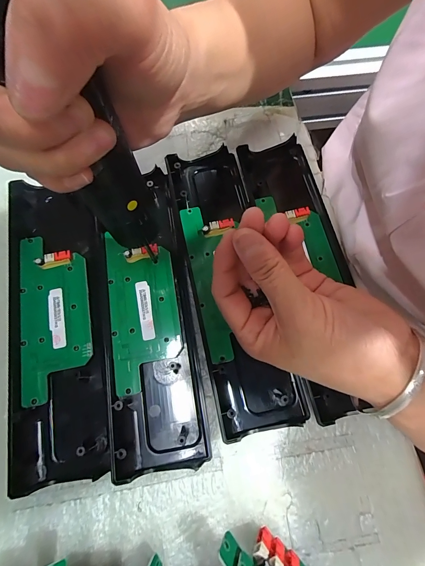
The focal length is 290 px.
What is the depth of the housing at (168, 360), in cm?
24.0
